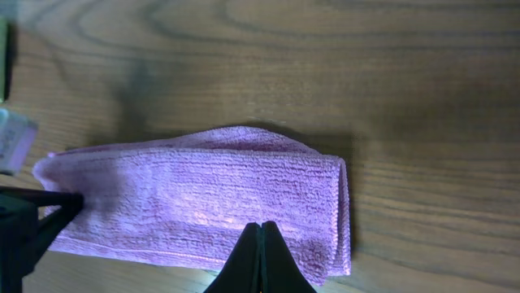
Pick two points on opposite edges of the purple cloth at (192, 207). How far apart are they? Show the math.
Actual span ≈ 11.0 cm
Opposite edges: (186, 266), (202, 132)
Span in pixels = √((202 − 186)² + (266 − 132)²) = 135 px
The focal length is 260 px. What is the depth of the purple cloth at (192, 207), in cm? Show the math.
Depth = focal length × actual span / span in pixels = 260 × 11.0 / 135 = 21.2 cm
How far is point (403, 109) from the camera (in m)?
0.187
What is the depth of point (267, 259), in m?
0.066
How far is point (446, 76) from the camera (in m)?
0.181
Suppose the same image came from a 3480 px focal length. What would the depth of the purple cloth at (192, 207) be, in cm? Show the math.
Depth = focal length × actual span / span in pixels = 3480 × 11.0 / 135 = 283.6 cm
